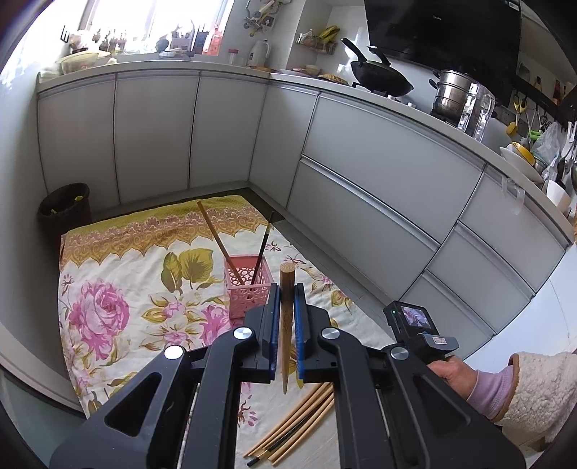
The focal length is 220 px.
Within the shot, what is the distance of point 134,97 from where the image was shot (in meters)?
0.64

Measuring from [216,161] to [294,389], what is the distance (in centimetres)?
115.8

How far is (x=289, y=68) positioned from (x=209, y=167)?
91.9 centimetres

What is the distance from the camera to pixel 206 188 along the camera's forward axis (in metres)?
1.23

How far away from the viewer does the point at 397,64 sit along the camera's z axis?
2.988 feet

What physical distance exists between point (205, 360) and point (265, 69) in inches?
65.01

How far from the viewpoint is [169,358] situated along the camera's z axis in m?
0.06

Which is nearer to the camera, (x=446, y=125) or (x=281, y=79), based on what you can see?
(x=446, y=125)

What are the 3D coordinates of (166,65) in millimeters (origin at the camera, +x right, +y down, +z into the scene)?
(-523, -727, 629)

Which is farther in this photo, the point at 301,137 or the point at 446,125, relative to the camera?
the point at 301,137

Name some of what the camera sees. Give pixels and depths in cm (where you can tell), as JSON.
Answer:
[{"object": "wooden chopstick", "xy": [287, 285], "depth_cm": 11.9}, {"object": "black bin", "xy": [64, 213]}, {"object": "pink perforated basket", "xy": [246, 285]}, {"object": "floral cloth", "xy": [119, 285], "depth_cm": 35.2}]

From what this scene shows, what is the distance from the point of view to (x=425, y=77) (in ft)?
2.73

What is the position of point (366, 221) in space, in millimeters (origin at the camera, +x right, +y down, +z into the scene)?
(311, -57, 850)

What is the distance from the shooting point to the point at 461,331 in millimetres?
606

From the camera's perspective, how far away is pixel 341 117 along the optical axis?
31.25 inches

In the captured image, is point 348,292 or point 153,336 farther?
point 348,292

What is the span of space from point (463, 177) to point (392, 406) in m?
0.74

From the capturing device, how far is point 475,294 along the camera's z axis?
0.56 m
